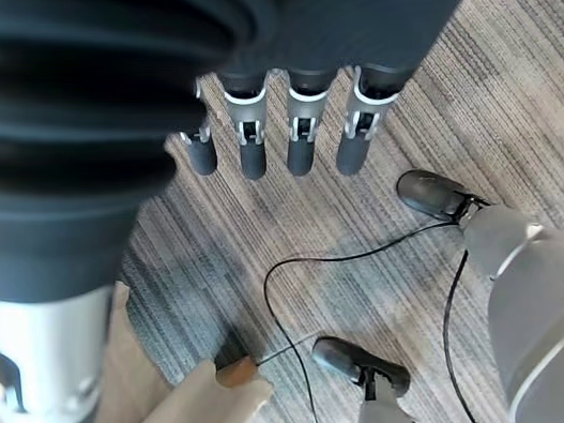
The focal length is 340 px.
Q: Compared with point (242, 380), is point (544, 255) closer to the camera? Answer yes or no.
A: Yes
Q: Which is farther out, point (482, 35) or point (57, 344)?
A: Point (482, 35)
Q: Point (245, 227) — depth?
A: 28.1 inches
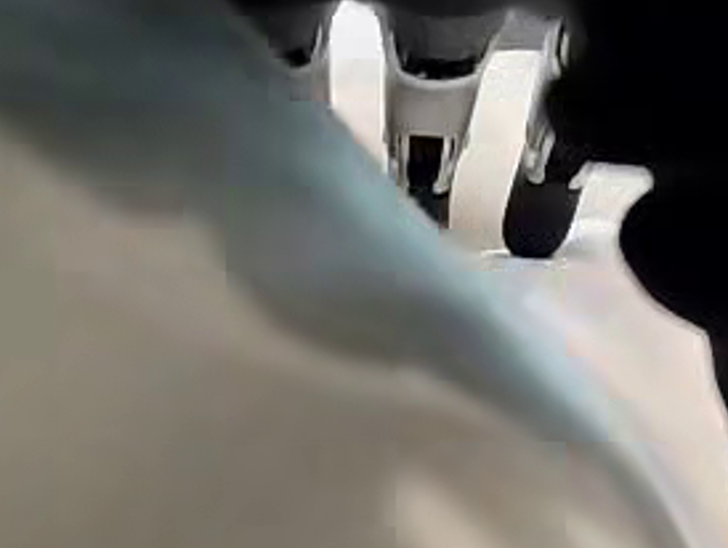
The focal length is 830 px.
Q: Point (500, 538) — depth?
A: 3.6 inches
